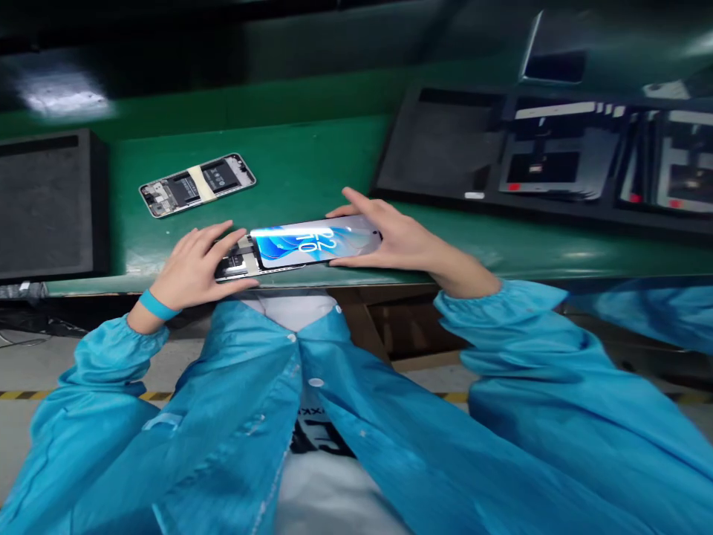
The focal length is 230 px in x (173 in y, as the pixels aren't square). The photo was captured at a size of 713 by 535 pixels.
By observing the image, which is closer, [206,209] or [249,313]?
[206,209]

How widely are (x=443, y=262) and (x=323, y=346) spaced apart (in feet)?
0.76

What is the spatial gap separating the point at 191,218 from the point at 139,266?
12.4 centimetres

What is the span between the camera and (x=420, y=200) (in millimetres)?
402

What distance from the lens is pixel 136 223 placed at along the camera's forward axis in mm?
246

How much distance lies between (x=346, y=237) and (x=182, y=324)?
883 millimetres

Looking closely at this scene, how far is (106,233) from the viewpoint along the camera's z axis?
0.23m

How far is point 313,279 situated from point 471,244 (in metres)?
0.22

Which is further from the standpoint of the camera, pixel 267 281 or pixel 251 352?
pixel 251 352

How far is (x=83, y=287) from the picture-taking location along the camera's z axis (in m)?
0.21

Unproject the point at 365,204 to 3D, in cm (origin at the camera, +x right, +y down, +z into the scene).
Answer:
(0.9, -9.2, 29.1)

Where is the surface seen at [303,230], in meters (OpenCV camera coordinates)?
(-0.062, -0.065, 0.313)

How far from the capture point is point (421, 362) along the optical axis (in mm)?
1092

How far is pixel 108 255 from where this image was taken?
224 mm

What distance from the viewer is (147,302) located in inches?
8.14

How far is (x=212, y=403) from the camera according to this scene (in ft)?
0.74

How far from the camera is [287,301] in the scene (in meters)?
0.43

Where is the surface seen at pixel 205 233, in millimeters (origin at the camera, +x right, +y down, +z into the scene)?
(-170, -57, 245)

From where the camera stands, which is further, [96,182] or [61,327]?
[61,327]

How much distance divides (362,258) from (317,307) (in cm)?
18.7

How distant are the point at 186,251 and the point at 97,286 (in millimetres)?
180
